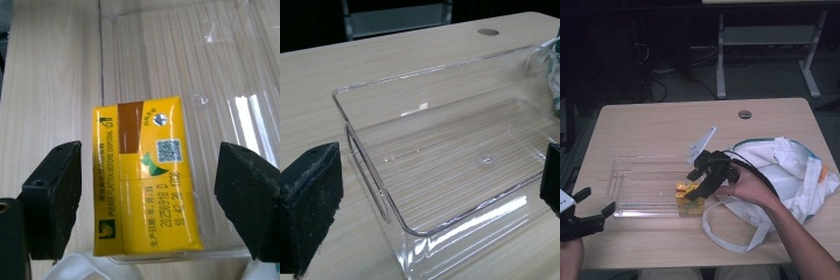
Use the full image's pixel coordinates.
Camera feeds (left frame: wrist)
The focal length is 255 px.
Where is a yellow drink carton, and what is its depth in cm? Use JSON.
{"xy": [142, 177], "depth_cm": 10.0}
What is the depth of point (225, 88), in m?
0.24
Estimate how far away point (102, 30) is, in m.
0.29
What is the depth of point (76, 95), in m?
0.26
